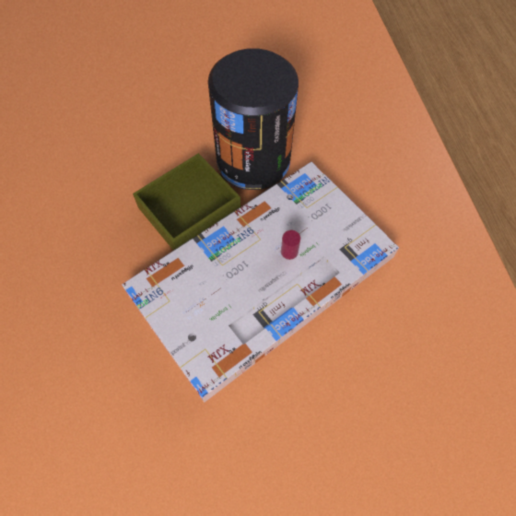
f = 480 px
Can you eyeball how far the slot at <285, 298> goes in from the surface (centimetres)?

0.5

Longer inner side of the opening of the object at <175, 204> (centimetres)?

6.9

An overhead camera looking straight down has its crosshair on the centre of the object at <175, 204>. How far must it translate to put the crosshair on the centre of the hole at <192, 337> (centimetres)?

13.3

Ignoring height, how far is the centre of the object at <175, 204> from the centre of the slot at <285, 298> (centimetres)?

13.2

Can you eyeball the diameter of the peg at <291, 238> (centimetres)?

1.5

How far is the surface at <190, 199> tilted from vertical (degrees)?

90

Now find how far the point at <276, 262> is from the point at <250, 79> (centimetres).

15.1

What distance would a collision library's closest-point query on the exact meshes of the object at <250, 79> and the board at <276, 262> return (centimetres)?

0.8

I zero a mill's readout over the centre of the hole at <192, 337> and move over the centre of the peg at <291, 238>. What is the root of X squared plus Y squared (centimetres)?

11.1

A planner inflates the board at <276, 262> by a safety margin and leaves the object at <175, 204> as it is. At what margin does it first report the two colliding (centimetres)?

0.5

